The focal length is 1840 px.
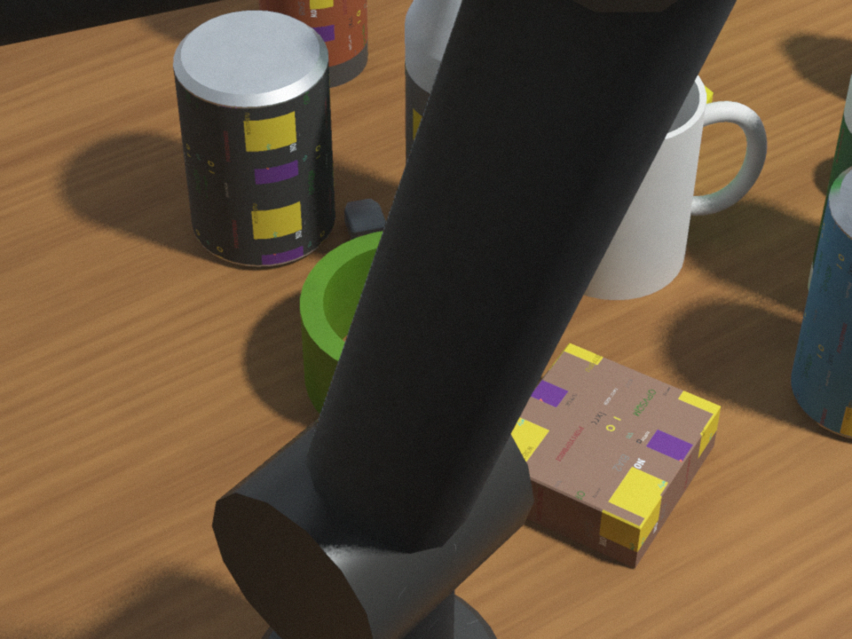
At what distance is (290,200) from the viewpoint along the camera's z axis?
897mm

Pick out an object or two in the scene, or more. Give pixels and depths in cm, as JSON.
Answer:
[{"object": "plug", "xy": [364, 217], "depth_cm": 94.0}, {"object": "box", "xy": [611, 452], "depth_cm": 80.4}]

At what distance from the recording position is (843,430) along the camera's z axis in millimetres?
841

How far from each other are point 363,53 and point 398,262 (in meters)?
0.56

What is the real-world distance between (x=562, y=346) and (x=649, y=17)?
0.50 m

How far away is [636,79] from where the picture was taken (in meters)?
0.41

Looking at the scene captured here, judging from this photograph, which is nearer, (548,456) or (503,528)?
(503,528)

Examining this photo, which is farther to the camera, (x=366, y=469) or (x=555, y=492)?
(x=555, y=492)

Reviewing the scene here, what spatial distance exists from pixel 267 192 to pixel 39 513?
19.0 cm

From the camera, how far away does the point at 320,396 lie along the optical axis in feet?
2.78

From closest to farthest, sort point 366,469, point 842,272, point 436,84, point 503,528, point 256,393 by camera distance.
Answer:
1. point 436,84
2. point 366,469
3. point 503,528
4. point 842,272
5. point 256,393

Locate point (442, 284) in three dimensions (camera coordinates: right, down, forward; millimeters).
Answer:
(4, -9, 486)

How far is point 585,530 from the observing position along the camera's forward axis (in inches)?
31.33

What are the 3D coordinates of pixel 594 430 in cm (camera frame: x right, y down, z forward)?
(7.4, 4.9, 81.3)

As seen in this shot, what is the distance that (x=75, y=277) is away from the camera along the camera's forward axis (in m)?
0.92

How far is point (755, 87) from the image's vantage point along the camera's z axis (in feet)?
3.39

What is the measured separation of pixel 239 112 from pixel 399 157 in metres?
0.15

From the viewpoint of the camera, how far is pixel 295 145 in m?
0.88
